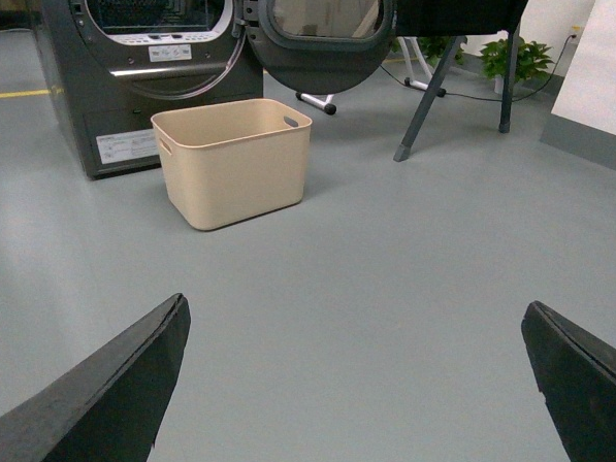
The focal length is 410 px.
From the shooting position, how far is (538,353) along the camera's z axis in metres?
0.091

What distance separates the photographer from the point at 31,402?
6.6 cm

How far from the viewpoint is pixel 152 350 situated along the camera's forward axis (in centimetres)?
8.1

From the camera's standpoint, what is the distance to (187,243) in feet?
3.396

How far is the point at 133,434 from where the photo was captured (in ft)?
0.256

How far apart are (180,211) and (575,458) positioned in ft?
3.648

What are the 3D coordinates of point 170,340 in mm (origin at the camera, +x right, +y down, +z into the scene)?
(-30, 24, 90)

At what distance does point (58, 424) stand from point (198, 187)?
0.961 metres

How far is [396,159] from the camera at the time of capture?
158.8cm

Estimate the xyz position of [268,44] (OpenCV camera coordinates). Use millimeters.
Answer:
(-114, -545, 1208)

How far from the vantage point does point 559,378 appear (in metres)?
0.084

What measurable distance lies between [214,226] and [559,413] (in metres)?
1.022

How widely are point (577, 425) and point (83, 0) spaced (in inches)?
49.69

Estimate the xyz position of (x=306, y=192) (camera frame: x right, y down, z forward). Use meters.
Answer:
(-0.003, -0.122, 1.306)

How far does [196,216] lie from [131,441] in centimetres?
98.9

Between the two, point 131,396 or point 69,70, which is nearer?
point 131,396

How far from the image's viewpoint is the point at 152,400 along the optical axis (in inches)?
3.31

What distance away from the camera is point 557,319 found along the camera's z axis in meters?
0.089

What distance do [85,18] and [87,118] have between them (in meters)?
0.247

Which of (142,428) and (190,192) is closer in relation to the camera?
(142,428)
